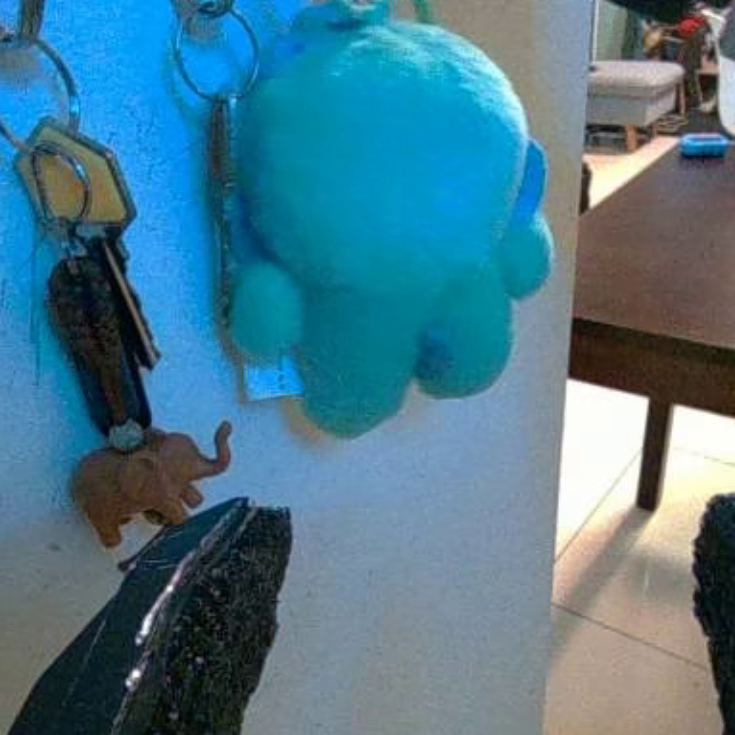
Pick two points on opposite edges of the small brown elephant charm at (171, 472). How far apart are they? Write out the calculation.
True size ≈ 3.7 cm
Edges: (80, 509), (231, 449)
Size in pixels = sqrt((231 - 80)^2 + (509 - 449)^2) = 162 px
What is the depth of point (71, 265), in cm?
14.0
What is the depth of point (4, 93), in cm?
12.6
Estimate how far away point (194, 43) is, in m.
0.152
